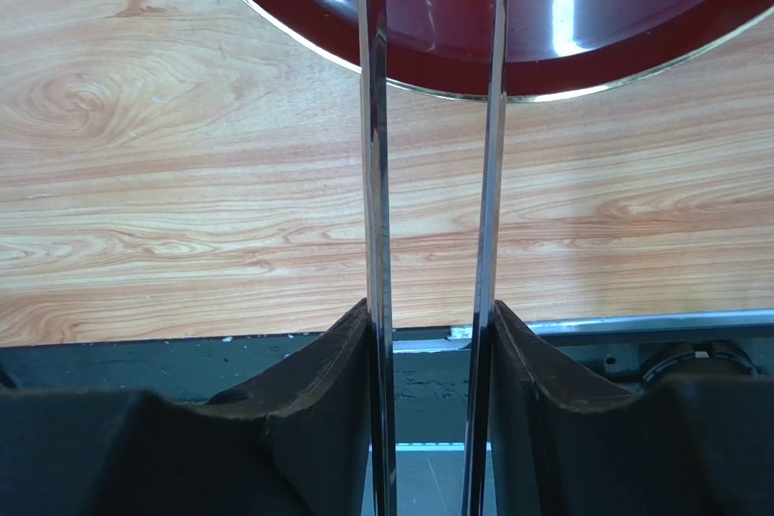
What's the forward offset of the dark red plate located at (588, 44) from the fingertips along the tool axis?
0.114 meters
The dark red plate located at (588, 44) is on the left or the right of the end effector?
right
